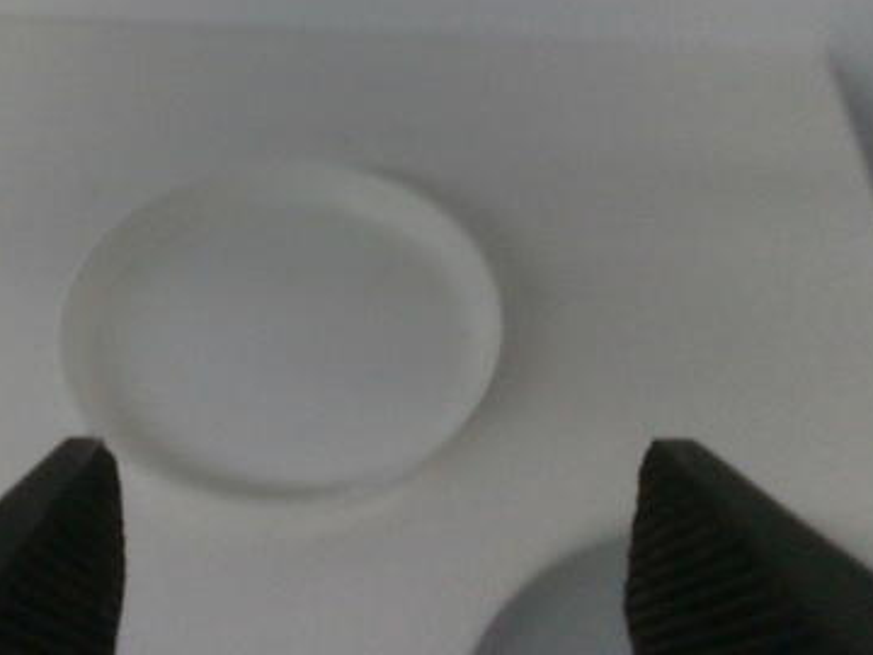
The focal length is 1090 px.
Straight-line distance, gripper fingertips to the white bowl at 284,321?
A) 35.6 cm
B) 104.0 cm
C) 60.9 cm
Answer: A
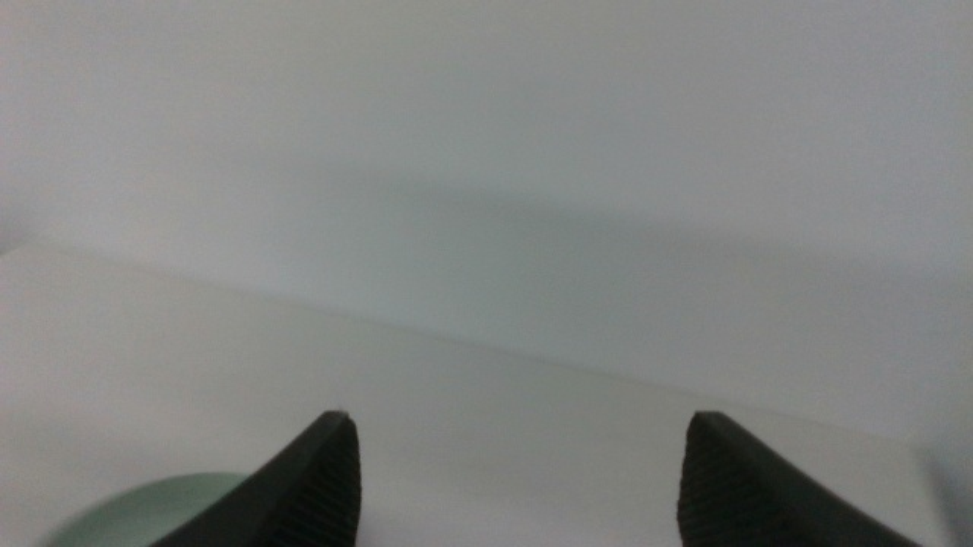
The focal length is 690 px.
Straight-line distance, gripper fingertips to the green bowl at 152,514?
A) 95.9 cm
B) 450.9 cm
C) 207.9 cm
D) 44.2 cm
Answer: D
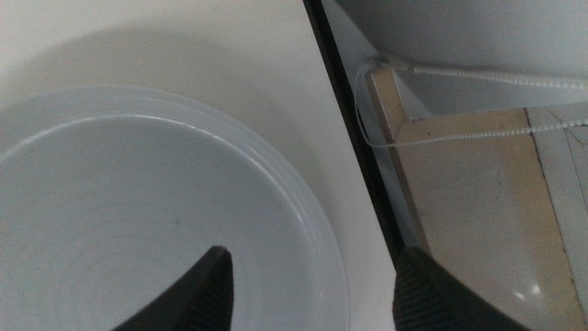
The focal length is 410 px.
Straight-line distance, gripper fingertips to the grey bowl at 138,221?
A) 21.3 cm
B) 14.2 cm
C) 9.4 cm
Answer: C
